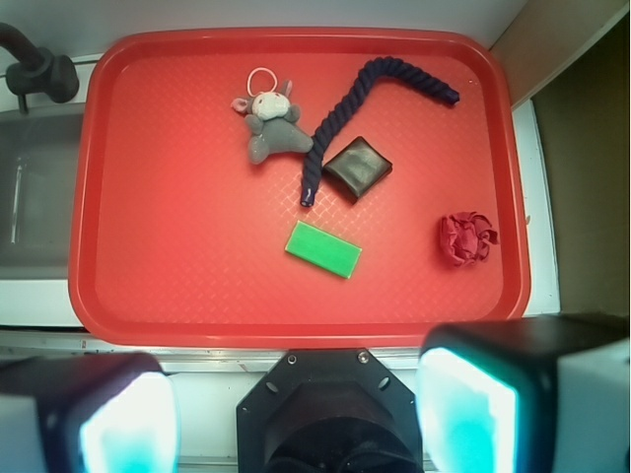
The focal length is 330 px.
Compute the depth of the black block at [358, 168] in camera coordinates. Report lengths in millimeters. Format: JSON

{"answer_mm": 286}

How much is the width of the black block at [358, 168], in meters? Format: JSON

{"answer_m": 0.041}

